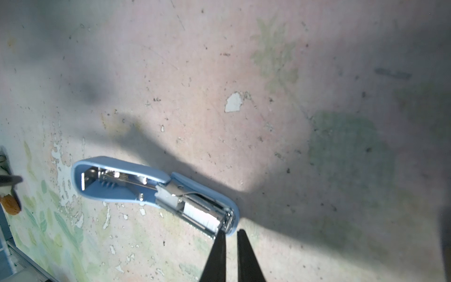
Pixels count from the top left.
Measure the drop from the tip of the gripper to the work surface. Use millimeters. 19 mm
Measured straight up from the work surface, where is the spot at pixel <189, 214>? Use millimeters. 15 mm
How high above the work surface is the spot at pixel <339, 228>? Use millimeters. 0 mm
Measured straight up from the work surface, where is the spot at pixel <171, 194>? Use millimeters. 19 mm
